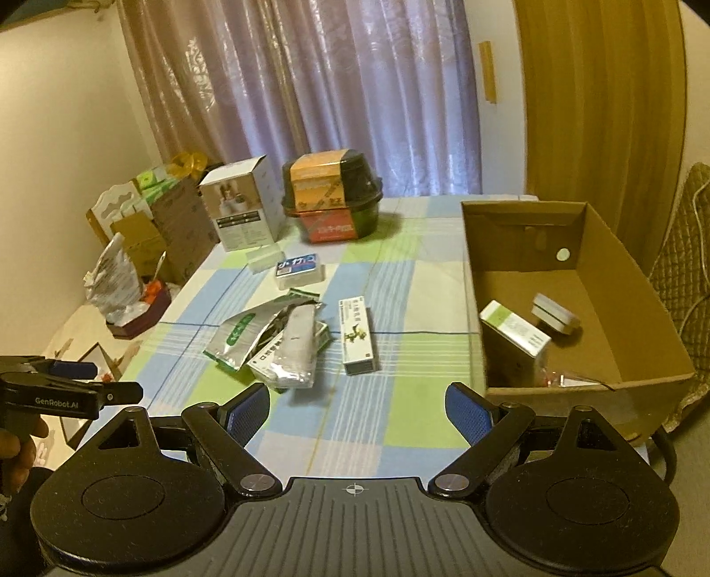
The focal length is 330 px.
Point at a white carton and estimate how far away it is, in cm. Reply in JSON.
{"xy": [358, 359], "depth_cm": 40.8}
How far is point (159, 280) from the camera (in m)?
1.214
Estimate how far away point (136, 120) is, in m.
1.524
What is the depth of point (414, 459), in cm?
31.9
